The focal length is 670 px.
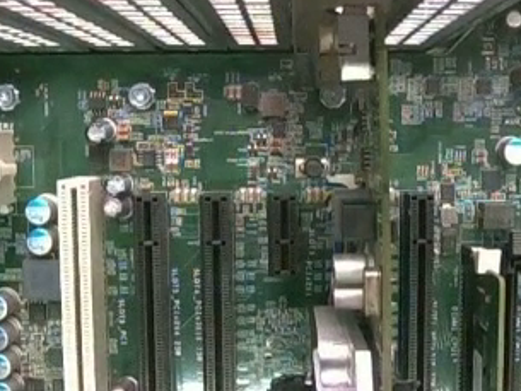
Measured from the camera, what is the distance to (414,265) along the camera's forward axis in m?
0.206

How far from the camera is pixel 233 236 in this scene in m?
0.212

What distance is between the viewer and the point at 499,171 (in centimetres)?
20.5

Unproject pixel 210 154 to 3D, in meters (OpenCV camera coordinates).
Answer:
(-0.015, -0.013, 0.210)

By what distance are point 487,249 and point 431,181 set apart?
0.029 meters

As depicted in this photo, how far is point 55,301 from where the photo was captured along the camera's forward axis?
216 millimetres

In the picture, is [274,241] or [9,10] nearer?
[9,10]

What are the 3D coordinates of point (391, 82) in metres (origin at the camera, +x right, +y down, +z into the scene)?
(0.041, -0.035, 0.206)

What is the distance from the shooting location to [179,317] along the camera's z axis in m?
0.215

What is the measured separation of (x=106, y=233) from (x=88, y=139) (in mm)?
30

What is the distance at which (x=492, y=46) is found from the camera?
20.2cm

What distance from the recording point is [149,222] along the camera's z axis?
208mm

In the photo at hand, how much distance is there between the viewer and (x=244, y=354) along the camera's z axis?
215 millimetres

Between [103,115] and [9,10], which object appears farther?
[103,115]

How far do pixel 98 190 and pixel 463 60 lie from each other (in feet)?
0.390

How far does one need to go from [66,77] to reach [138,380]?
97 millimetres
